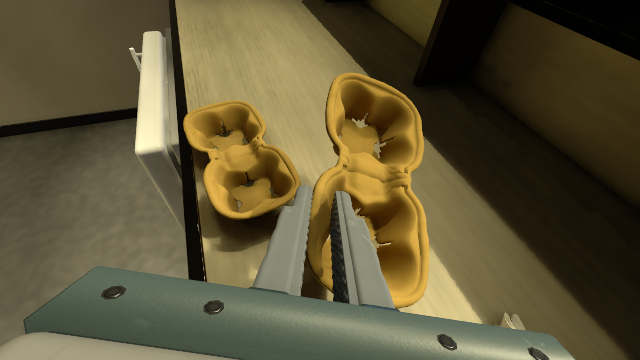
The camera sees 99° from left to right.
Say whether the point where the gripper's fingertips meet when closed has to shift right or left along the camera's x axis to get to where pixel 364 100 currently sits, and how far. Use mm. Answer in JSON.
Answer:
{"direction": "right", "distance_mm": 45}

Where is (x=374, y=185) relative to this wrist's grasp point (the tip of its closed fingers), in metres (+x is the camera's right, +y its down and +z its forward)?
(0.047, -0.013, 0.033)

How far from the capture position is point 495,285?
294 millimetres

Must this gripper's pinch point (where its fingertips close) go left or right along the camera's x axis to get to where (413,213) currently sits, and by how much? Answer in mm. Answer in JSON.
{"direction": "right", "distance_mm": 78}

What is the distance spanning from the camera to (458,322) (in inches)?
2.98

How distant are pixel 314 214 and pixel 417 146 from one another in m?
0.132

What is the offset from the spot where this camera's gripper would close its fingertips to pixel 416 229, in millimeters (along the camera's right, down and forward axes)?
(78, 23, 17)

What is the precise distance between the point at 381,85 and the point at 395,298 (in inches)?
7.83

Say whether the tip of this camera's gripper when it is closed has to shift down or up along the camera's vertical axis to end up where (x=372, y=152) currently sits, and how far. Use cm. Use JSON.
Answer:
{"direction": "up", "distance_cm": 4.7}

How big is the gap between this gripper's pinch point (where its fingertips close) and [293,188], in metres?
0.107

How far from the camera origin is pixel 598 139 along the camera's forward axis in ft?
1.321

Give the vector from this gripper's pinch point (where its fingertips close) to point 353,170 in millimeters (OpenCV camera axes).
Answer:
(29, -26, 34)

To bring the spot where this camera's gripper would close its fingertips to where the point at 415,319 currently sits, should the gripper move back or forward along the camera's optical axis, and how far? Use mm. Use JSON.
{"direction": "back", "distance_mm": 133}

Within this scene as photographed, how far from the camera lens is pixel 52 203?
1.321 m

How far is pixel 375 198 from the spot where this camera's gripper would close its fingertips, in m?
0.056

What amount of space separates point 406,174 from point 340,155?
0.064 metres

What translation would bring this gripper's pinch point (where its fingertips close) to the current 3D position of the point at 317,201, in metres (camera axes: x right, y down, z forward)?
(-0.003, -0.002, -0.011)

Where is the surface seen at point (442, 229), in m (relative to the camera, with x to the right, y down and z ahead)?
(0.151, 0.061, 0.336)

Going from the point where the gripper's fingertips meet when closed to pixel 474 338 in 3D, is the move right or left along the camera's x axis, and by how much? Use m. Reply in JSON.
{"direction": "right", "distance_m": 0.039}

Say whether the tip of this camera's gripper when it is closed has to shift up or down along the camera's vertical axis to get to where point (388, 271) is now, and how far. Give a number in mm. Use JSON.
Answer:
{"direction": "down", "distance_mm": 58}
